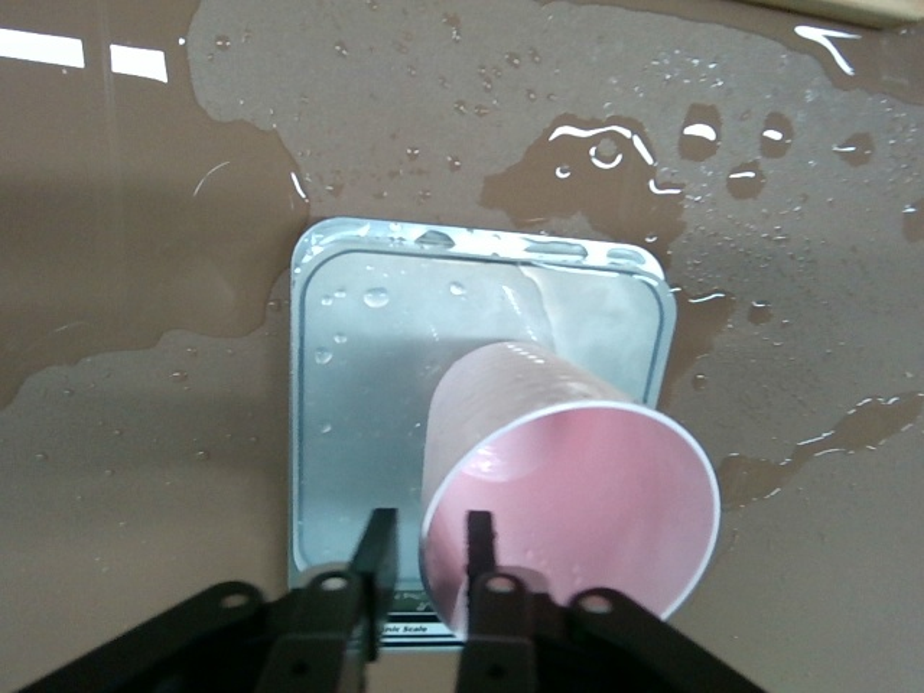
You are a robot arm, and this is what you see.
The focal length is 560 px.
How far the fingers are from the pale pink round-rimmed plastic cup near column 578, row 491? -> ~6.7 centimetres.
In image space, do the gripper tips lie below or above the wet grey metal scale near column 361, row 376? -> Below.
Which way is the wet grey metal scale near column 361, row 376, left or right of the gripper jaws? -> Left.
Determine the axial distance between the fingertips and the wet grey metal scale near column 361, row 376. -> ~4.5 centimetres.
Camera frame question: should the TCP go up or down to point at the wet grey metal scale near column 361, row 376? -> Up.
